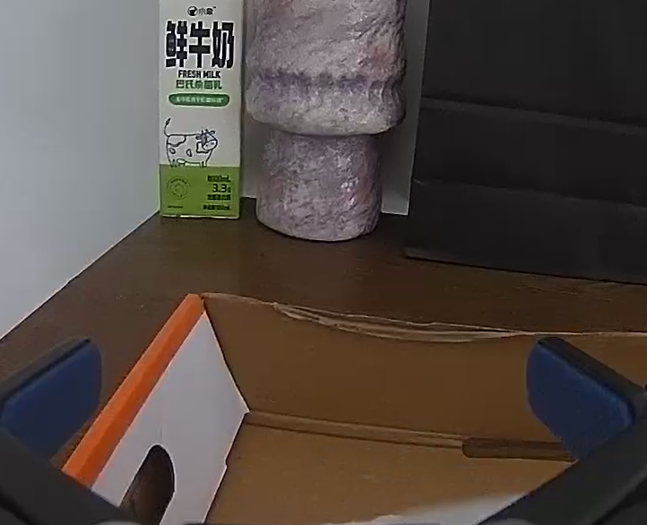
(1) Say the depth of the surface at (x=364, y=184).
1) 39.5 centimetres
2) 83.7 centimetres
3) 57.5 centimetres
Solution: 3
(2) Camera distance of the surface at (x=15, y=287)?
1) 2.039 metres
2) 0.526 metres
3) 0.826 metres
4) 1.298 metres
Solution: 3
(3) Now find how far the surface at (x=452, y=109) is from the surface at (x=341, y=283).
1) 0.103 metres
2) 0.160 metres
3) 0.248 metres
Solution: 2
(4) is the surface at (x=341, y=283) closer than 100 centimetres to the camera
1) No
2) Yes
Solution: 2
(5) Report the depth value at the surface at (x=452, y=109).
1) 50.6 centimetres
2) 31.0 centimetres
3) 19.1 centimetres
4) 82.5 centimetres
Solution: 1
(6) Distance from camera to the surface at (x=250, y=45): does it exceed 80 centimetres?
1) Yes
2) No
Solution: 2
